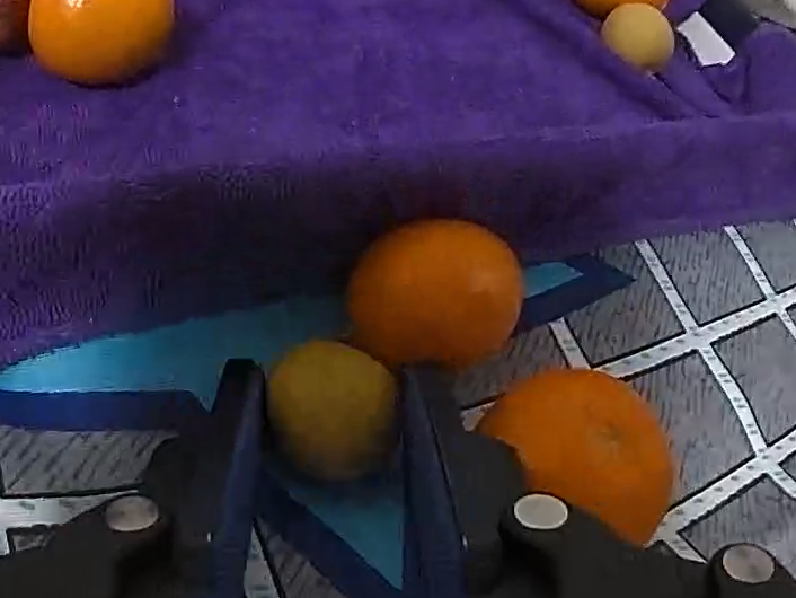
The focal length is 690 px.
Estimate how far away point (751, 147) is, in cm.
17.5
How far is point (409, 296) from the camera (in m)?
0.120
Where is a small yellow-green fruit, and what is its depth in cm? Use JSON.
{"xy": [330, 407], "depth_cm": 11.1}
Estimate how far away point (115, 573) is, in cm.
6.7
